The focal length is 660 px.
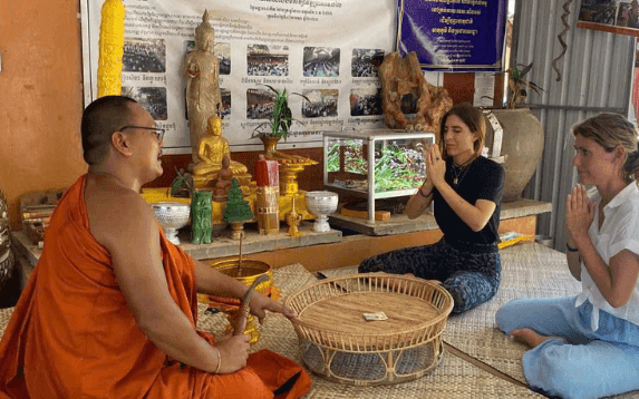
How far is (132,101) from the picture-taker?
211cm

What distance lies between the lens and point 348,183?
5.03m

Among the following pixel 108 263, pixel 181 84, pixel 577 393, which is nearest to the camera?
pixel 108 263

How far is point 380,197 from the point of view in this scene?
4865 millimetres

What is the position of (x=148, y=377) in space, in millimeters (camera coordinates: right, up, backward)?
(-529, -552, -2099)

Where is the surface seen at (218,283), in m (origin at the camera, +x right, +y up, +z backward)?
(-0.38, -0.31, -2.49)

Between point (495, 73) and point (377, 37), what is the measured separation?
1461 millimetres

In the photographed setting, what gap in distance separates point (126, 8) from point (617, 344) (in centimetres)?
345

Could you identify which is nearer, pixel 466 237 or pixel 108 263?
pixel 108 263

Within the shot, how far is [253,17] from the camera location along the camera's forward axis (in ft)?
15.7

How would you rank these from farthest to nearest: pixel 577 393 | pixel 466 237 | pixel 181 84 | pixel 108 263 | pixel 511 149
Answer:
pixel 511 149
pixel 181 84
pixel 466 237
pixel 577 393
pixel 108 263

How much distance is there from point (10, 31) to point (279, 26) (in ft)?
6.03

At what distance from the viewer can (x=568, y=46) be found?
19.4 ft

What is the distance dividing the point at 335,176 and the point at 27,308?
318 centimetres

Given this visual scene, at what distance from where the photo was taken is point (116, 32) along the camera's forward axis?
3663mm

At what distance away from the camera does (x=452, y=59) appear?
5924 millimetres

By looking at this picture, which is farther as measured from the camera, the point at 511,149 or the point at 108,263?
the point at 511,149

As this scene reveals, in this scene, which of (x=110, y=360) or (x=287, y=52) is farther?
(x=287, y=52)

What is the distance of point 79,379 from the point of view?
2004 millimetres

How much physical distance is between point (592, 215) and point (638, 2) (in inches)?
135

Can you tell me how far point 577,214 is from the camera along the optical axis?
2.74 metres

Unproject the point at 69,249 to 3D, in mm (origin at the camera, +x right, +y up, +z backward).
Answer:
(-732, -145, -1976)

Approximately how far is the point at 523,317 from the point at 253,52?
273cm
